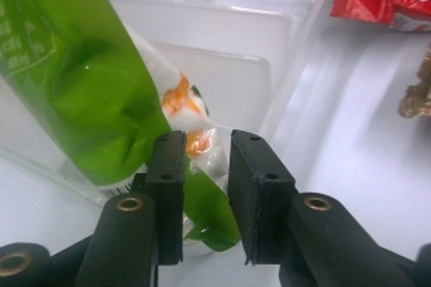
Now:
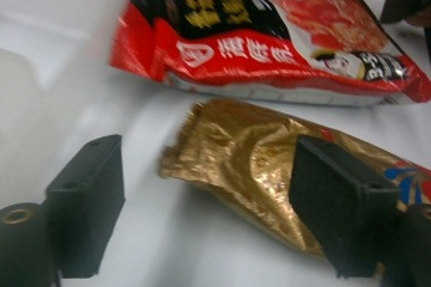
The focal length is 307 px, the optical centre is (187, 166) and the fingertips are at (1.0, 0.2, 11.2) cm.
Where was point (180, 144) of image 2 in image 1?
[426, 82]
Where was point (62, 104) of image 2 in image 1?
[299, 58]
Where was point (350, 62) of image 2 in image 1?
out of view
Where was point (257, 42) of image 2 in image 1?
out of view
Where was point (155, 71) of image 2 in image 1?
[382, 13]
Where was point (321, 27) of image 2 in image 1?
out of view
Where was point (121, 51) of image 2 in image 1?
out of view
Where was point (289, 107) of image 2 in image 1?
out of view
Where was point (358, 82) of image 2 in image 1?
out of view
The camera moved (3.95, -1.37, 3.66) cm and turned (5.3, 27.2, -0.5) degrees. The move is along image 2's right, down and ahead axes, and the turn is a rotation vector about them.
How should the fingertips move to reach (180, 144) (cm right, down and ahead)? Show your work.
Match in image 1: (426, 82)
Lens distortion: small
Without the rotation = (426, 82) rotated by (-5.3, -27.2, 0.5) degrees = (243, 127)
Disparity in x = 243 - 180 = 63 px
Pixels from centre = 243 - 187 = 56 px
Depth = (focal length * move right - pixels from centre * move ahead) / disparity = (307 * 3.95 - 56 * 3.66) / 63 = (1212.65 - 204.96) / 63 = 1007.69 / 63 = 16.0 cm
Right of the camera = (x - centre x) * depth / focal length = (180 - 187) * 16.0 / 307 = -0.4 cm
Down from the camera = (y - centre y) * depth / focal length = (144 - 166) * 16.0 / 307 = -1.1 cm
From the fingertips = (right, down, depth) - fingertips = (-0.4, -1.1, 16.0) - (1.0, 0.2, 11.2) = (-1.4, -1.3, 4.8) cm
Is that point where the fingertips would close? no
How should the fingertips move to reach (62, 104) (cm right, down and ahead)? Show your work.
Match in image 1: (299, 58)
Lens distortion: small
Without the rotation = (299, 58) rotated by (-5.3, -27.2, 0.5) degrees = (148, 94)
Disparity in x = 148 - 62 = 86 px
Pixels from centre = 148 - 187 = -39 px
Depth = (focal length * move right - pixels from centre * move ahead) / disparity = (307 * 3.95 - (-39) * 3.66) / 86 = (1212.65 - (-142.74)) / 86 = 1355.39 / 86 = 15.8 cm
Right of the camera = (x - centre x) * depth / focal length = (62 - 187) * 15.8 / 307 = -6.4 cm
Down from the camera = (y - centre y) * depth / focal length = (104 - 166) * 15.8 / 307 = -3.2 cm
From the fingertips = (right, down, depth) - fingertips = (-6.4, -3.2, 15.8) - (1.0, 0.2, 11.2) = (-7.4, -3.4, 4.6) cm
Is that point where the fingertips would close? no
